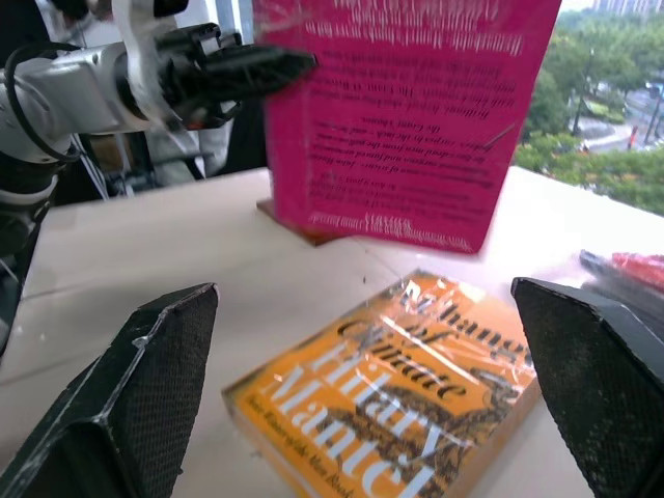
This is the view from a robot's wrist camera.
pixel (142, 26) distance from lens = 25 cm.
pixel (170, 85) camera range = 26 cm.
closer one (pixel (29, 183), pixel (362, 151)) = Pixel (362, 151).
